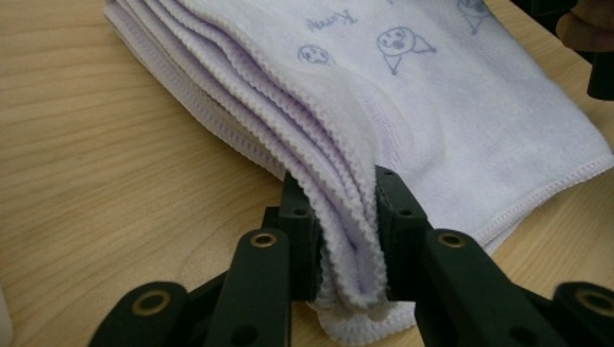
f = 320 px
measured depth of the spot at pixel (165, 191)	5in.
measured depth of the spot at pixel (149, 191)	5in.
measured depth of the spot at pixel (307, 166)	3in.
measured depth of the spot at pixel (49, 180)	4in.
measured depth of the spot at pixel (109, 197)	4in.
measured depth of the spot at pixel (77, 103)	5in.
